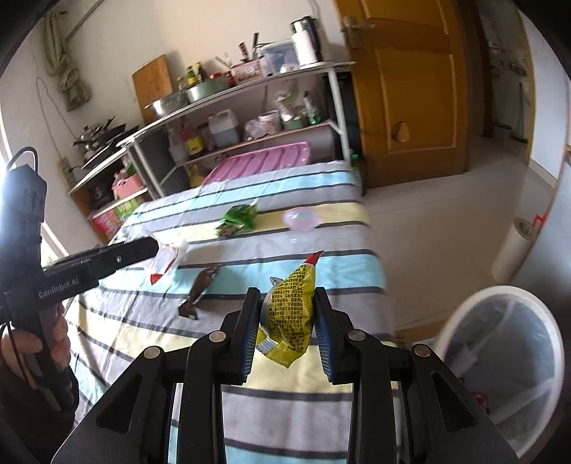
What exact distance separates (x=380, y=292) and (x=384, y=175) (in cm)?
112.5

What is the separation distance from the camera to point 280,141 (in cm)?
119.2

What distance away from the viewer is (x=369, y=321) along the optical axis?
0.176 metres

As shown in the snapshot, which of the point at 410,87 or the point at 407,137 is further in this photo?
the point at 407,137

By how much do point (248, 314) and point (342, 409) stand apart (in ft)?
0.385

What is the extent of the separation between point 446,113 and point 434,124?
0.121 metres

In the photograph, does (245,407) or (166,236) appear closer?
(245,407)

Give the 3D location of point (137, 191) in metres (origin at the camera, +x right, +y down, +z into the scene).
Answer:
(-0.810, -0.271, 1.000)

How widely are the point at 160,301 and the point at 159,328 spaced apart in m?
0.044

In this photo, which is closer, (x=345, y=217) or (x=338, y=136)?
(x=345, y=217)

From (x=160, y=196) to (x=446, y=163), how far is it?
1726 millimetres

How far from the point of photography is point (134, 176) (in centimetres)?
93.9

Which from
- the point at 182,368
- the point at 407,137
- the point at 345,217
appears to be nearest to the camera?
the point at 182,368

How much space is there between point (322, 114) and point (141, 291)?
123.8 centimetres

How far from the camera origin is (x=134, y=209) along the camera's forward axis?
3.687 feet

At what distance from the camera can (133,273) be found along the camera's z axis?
319mm

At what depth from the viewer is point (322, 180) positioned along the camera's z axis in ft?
1.217

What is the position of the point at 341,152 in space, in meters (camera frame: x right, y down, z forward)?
(0.339, -0.523, 1.202)

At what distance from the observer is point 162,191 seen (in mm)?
1058

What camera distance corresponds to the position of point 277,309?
0.326 ft

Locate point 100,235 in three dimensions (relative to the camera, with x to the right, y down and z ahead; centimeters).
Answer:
(-137.5, -4.1, 122.2)

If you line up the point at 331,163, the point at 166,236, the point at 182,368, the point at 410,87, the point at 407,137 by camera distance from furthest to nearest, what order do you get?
the point at 407,137
the point at 410,87
the point at 331,163
the point at 166,236
the point at 182,368

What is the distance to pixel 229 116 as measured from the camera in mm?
1059
